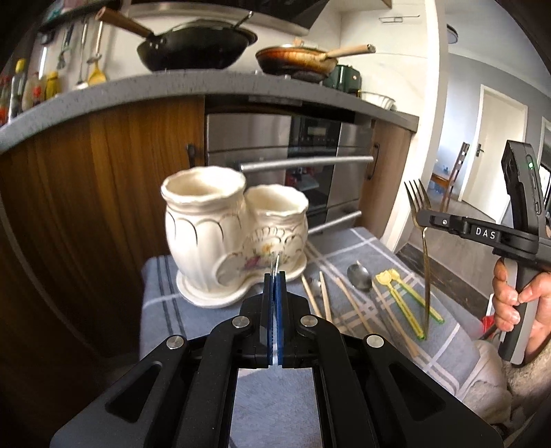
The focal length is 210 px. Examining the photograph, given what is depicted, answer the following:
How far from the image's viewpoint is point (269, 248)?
9.32 inches

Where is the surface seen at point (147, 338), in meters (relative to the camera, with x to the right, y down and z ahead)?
(-0.152, 0.131, 0.191)

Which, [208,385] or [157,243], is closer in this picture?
[208,385]

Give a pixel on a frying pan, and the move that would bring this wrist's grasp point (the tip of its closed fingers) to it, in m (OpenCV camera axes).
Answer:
[300,59], offset (0.082, -0.599, 0.412)

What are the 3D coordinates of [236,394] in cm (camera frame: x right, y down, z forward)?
(-3.8, 16.2, 15.7)

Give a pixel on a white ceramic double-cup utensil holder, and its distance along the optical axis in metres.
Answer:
[227, 238], 0.191 metres

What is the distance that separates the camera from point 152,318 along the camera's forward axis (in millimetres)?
216

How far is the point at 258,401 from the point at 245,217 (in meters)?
0.186

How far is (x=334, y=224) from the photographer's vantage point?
0.668m

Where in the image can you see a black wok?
[200, 45]

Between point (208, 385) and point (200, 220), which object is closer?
point (208, 385)

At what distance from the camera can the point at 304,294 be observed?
11.05 inches

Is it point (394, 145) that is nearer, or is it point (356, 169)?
point (356, 169)

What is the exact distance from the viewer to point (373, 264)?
13.41 inches

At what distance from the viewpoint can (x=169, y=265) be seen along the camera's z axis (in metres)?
0.299

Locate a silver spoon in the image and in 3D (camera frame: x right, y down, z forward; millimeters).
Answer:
[359,276], at (126, 74, 296)

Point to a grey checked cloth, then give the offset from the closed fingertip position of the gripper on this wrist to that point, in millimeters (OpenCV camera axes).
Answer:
[396, 262], offset (226, 30, 217)

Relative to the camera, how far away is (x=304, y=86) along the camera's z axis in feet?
1.265

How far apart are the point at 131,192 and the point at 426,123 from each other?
120.3cm

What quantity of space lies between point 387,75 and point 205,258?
50.54 inches

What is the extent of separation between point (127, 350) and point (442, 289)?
1.523 m

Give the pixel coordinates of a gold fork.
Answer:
[426,258]

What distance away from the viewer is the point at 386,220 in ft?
3.648
